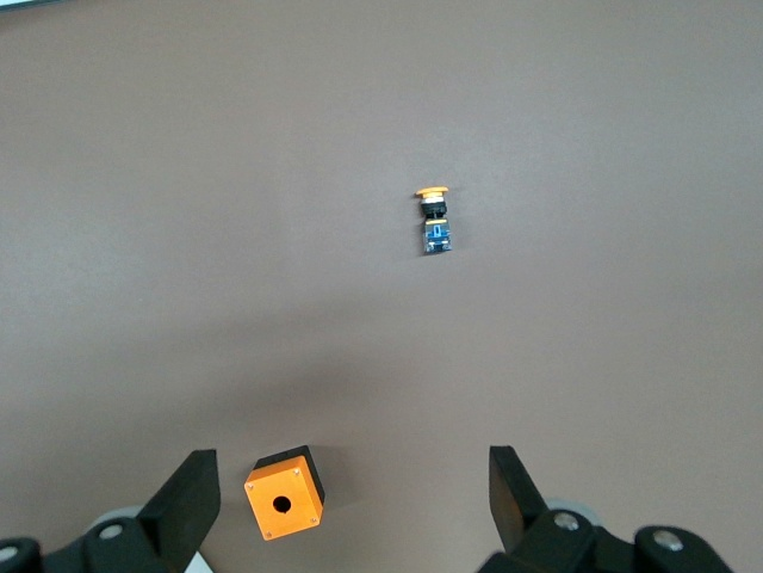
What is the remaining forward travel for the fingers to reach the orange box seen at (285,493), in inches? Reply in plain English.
To be level with the orange box seen at (285,493), the gripper must still advance 14.4 inches.

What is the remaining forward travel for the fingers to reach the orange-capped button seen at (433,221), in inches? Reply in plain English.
To be level with the orange-capped button seen at (433,221), the gripper must still advance 15.6 inches.

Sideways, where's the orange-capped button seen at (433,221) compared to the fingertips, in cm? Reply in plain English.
I need to move sideways to line up with the orange-capped button seen at (433,221), and the move is 7.3 centimeters right.

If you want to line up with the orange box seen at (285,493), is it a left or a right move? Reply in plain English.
For alignment with the orange box seen at (285,493), the direction of travel is left.

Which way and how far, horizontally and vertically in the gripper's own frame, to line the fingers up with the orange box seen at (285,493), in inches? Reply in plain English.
To line the gripper up with the orange box seen at (285,493) in its own frame, it should move 4.1 inches left and 9.1 inches down.

